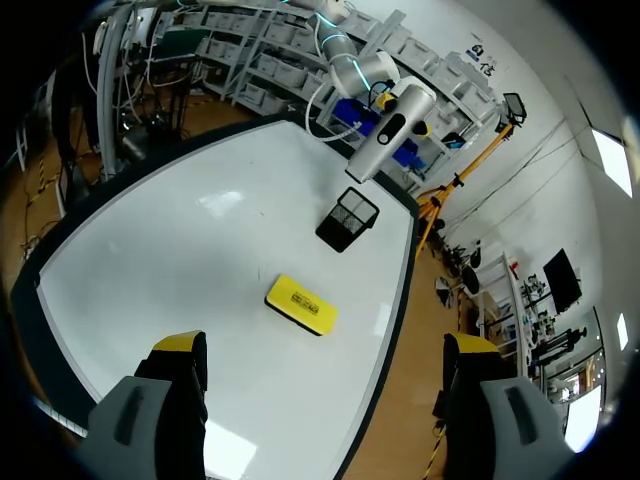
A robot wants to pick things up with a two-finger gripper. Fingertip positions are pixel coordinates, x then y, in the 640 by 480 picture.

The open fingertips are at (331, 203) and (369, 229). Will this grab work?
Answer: Yes

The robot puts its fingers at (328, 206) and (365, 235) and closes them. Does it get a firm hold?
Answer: Yes

